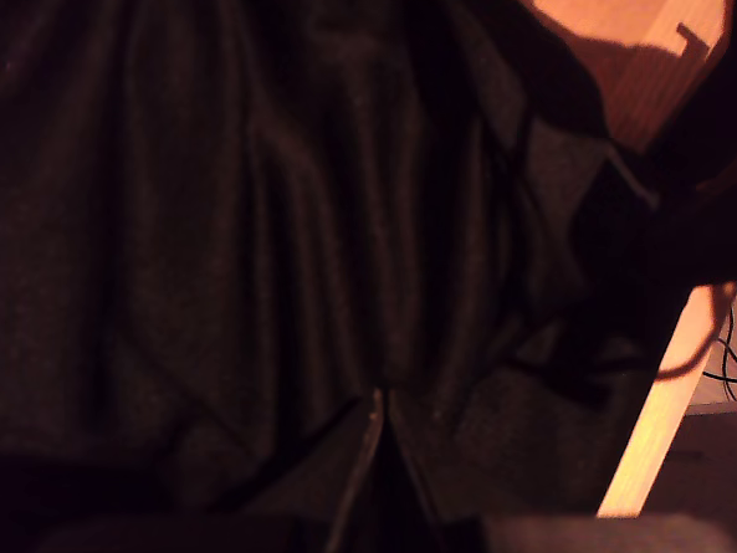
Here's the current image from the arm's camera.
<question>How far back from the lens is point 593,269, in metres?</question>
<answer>About 0.204m</answer>
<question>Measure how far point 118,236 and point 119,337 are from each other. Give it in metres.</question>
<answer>About 0.026m</answer>
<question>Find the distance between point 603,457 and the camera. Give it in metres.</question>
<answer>About 0.190m</answer>
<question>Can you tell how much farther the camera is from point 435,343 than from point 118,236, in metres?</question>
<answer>About 0.033m</answer>
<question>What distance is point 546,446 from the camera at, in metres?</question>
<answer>About 0.184m</answer>
